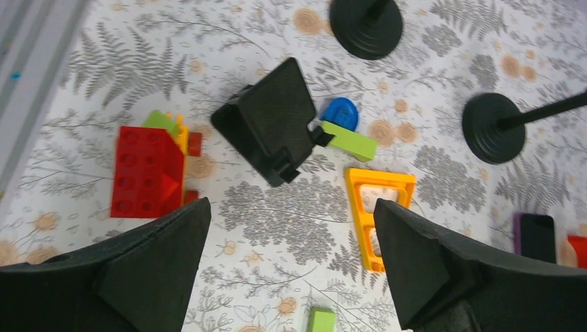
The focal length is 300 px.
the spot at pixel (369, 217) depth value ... 37 cm
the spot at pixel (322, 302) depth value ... 35 cm
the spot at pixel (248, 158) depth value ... 34 cm
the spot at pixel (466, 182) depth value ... 43 cm
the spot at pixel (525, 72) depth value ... 50 cm
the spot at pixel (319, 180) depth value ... 37 cm
